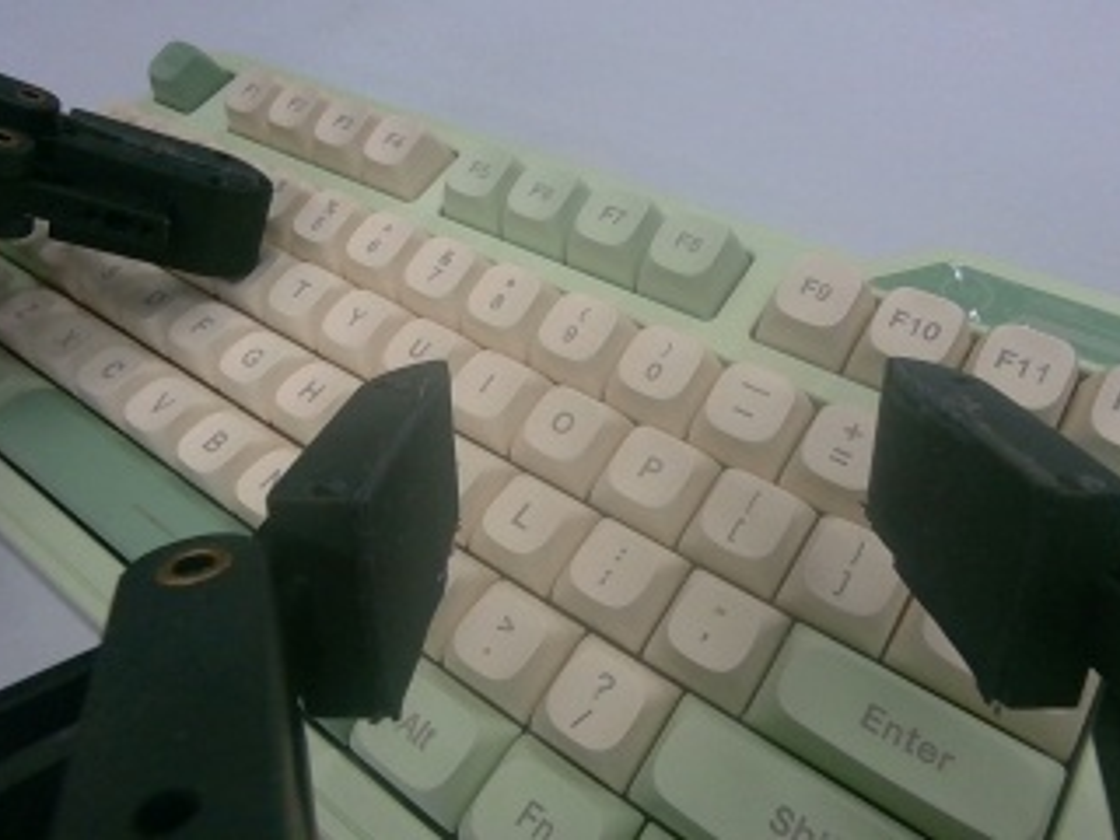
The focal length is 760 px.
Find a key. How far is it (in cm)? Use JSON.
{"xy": [516, 638], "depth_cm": 12.2}
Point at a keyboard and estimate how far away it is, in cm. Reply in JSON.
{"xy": [691, 680], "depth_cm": 11.7}
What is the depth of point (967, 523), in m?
0.078
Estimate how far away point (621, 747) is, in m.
0.111
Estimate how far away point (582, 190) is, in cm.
17.1
